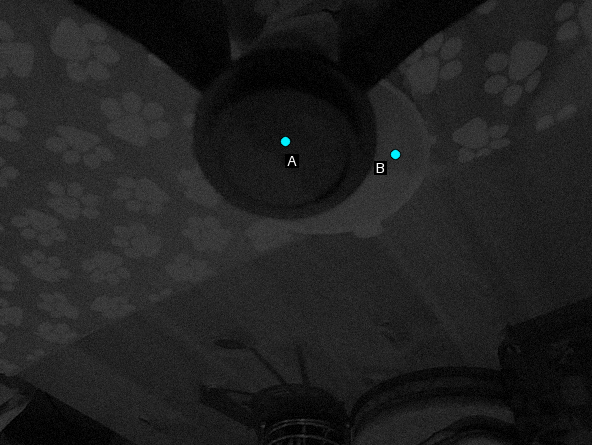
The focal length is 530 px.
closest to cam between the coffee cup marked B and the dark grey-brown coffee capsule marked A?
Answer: The dark grey-brown coffee capsule.
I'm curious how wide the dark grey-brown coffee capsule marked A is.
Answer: 0.034 metres.
